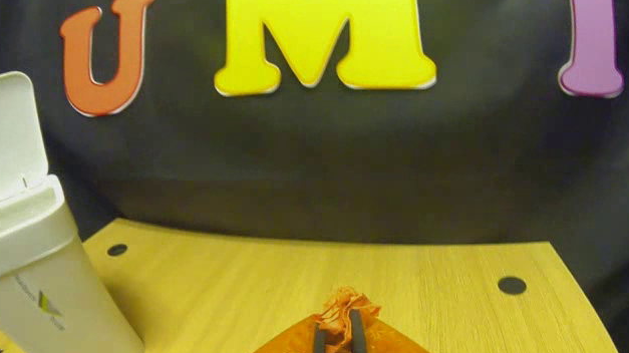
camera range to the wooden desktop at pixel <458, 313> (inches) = 17.2
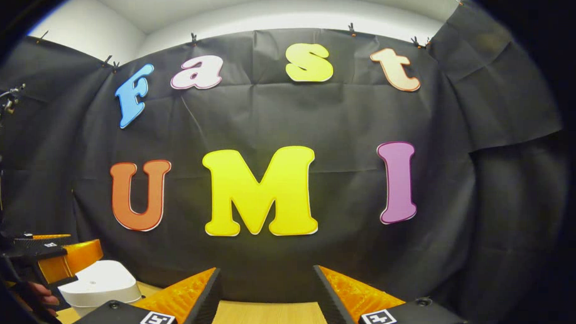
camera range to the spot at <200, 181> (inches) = 25.1
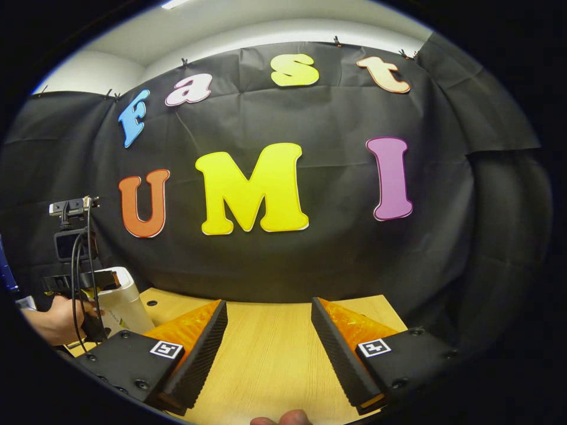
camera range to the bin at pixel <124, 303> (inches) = 11.6
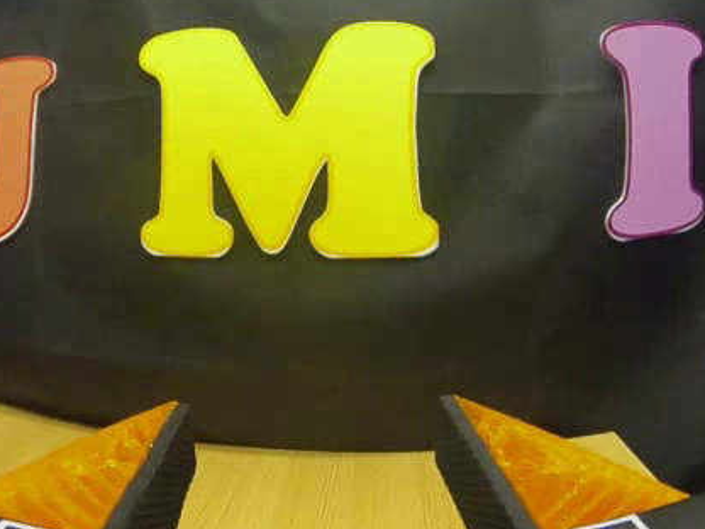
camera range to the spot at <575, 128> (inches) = 24.8
